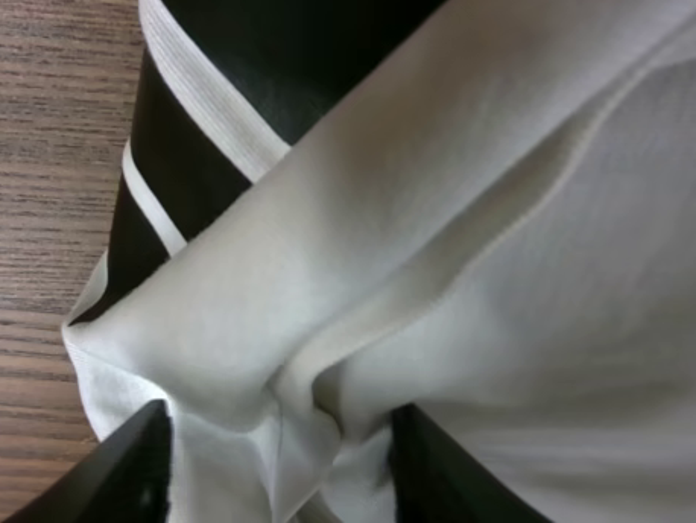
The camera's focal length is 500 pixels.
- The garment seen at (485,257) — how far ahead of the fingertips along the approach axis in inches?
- 0.6 inches
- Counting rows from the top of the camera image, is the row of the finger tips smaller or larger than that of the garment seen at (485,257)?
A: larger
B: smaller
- A
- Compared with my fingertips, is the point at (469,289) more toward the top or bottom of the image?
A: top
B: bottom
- A
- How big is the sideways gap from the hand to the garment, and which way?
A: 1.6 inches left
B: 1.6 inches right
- B
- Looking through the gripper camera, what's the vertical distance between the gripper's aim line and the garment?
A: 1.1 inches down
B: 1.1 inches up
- B
